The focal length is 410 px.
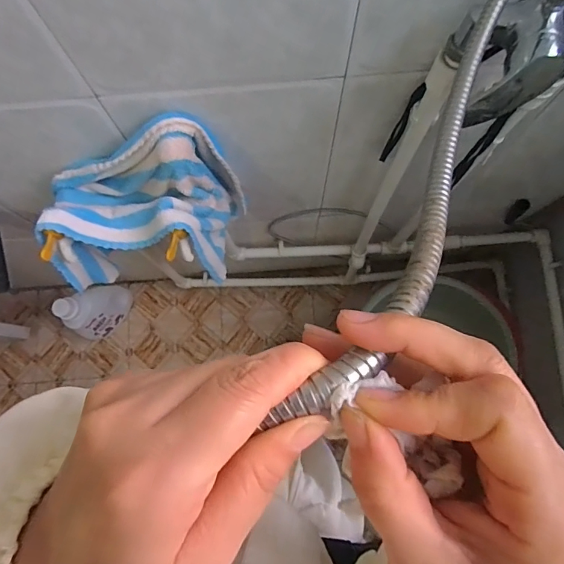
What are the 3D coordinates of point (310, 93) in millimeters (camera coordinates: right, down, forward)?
(35, -232, 511)

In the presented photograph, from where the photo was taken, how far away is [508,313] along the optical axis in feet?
3.880

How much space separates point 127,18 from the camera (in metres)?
0.393

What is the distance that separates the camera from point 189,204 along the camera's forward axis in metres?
0.590

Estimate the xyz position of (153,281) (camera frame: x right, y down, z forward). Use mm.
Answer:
(-391, -3, 1266)

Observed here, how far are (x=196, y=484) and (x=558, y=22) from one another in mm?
458

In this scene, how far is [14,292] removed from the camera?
1.267 m

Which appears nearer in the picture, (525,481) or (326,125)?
(525,481)

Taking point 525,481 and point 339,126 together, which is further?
point 339,126

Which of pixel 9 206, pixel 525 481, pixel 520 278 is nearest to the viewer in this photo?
pixel 525 481

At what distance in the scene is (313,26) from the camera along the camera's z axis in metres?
0.413

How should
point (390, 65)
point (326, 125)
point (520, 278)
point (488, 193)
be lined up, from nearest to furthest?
point (390, 65), point (326, 125), point (488, 193), point (520, 278)

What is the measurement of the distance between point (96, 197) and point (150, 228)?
0.406 ft

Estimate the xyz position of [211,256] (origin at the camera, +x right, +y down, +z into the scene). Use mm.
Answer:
(-118, -43, 694)

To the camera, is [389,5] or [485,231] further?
[485,231]

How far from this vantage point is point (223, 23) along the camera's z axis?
1.336 ft

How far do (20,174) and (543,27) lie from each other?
748mm

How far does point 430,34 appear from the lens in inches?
17.24

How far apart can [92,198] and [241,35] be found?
34.4cm

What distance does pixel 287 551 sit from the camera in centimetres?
24.3

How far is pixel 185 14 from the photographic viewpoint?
0.397m

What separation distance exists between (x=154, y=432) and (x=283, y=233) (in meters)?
0.883

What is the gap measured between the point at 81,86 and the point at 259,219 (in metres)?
0.468
